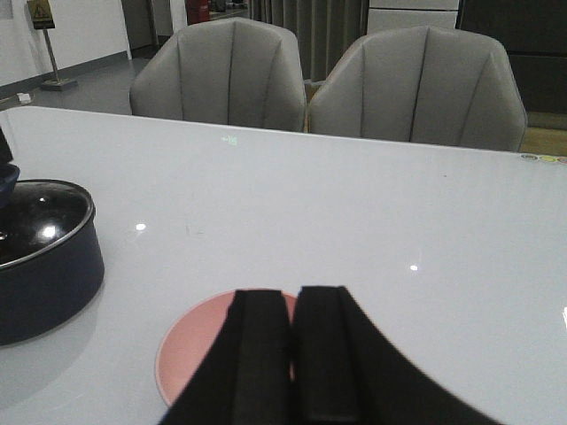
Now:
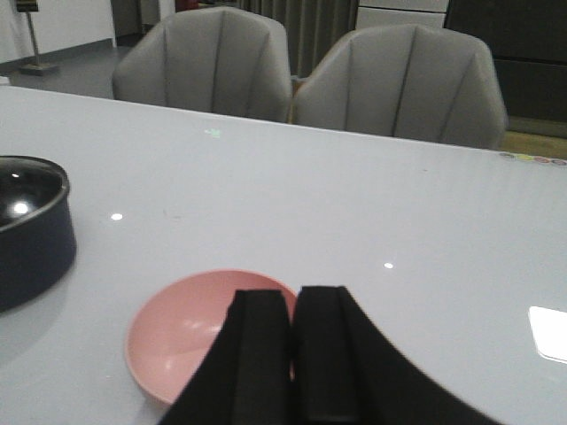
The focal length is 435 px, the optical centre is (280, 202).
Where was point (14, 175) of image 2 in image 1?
[41, 200]
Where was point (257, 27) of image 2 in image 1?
[268, 37]
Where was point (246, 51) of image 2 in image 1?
[259, 62]
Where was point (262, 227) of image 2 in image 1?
[283, 241]
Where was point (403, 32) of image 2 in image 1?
[415, 34]
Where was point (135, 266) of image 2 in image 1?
[161, 284]
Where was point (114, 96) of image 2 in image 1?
[132, 111]
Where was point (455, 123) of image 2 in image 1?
[473, 124]
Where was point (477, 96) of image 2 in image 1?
[495, 96]
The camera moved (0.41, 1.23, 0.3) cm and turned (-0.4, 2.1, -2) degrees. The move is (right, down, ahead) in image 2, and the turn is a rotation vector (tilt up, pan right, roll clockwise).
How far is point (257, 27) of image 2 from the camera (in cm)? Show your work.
In image 1: (268, 37)
Lens distortion: small
Corrected for the turn = (268, 37) rotated by (0.4, -2.1, 2) degrees = (258, 33)
Shift in y = 33 - 27 = 6 px, too small to triangulate
Depth by eye ≈ 112.9 cm
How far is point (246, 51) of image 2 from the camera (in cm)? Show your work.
In image 1: (259, 62)
Lens distortion: small
Corrected for the turn = (259, 62) rotated by (0.4, -2.1, 2) degrees = (248, 57)
Shift in y = 57 - 51 = 6 px, too small to triangulate
Depth by eye ≈ 113.1 cm
